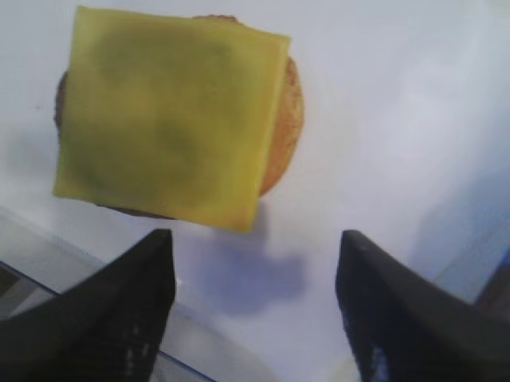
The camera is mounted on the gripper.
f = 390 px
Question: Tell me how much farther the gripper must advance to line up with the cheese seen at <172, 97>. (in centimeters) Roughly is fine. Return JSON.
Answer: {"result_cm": 6}

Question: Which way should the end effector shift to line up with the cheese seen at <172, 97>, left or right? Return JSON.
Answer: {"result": "left"}

